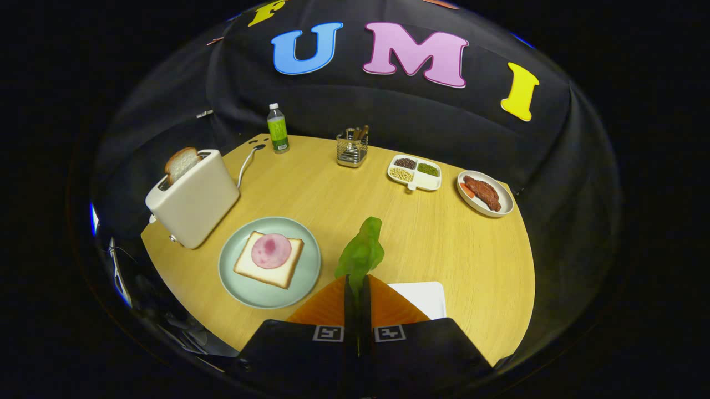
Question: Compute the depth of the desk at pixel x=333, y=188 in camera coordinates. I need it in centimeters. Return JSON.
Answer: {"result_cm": 44.6}

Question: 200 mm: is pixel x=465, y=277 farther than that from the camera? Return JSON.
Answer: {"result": true}

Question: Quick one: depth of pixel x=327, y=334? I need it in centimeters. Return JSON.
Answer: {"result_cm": 6.1}

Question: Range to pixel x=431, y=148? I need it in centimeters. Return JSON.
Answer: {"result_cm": 62.9}

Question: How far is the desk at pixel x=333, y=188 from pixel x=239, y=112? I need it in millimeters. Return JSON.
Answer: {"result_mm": 810}

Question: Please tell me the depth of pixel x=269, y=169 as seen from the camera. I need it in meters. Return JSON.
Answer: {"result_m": 0.505}

